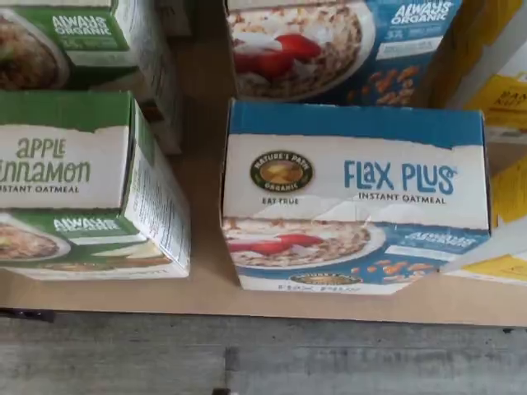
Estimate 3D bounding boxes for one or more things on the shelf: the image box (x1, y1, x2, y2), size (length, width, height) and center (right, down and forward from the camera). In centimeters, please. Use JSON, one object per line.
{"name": "blue oatmeal box", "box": [222, 101, 490, 295], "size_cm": [12.0, 7.4, 20.8], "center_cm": [4.3, 2.0, 32.8]}

